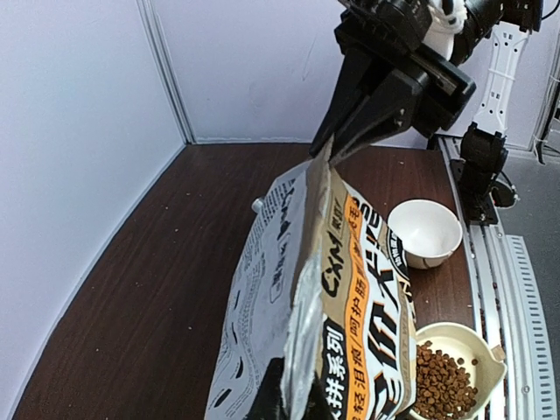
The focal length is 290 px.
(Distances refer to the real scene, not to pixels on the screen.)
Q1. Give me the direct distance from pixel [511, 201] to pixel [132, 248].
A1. Close to 78.9 centimeters.

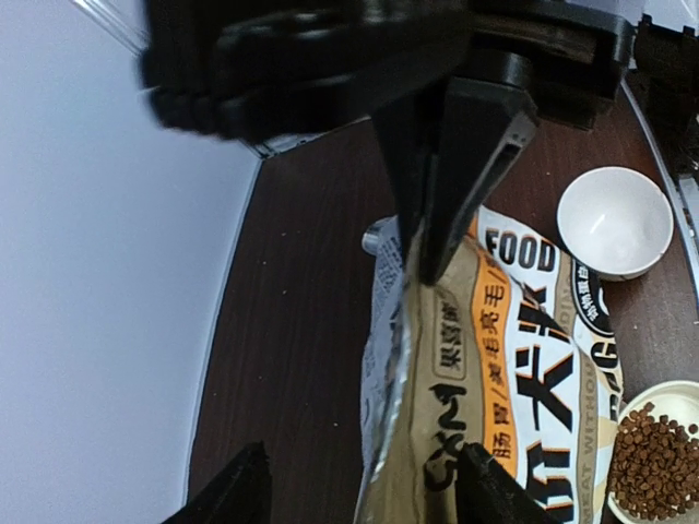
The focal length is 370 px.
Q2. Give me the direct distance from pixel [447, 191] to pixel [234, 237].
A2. Close to 67.4 centimeters.

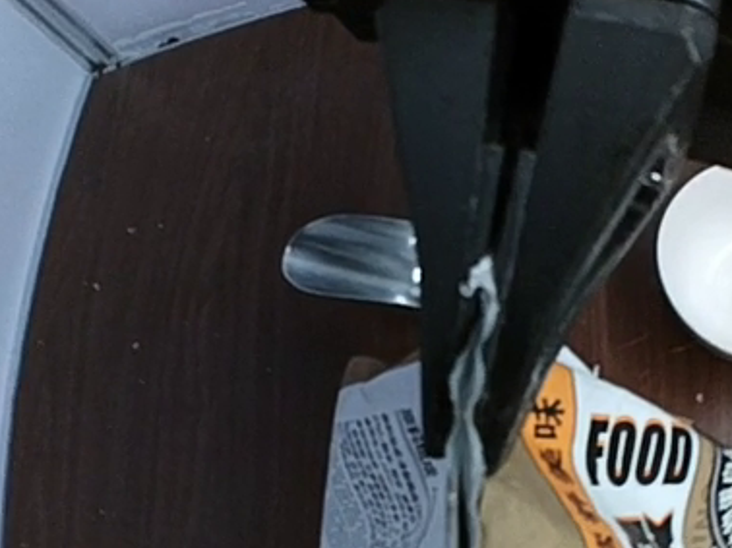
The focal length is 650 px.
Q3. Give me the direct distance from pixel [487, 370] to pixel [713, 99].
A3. Close to 7.2 centimeters.

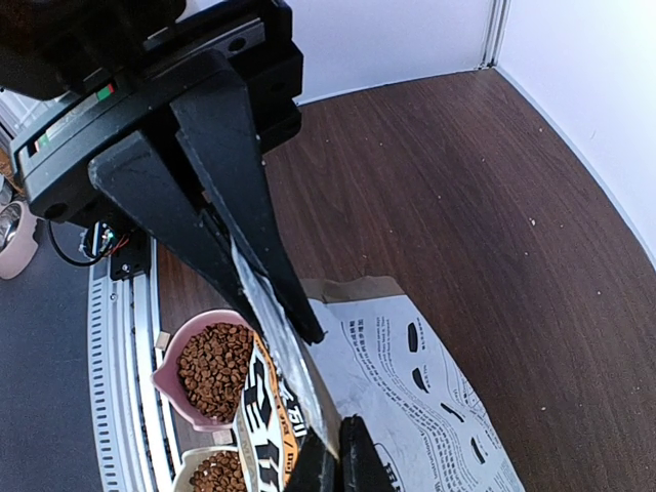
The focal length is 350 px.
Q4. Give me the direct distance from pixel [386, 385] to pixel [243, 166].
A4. Close to 13.0 centimeters.

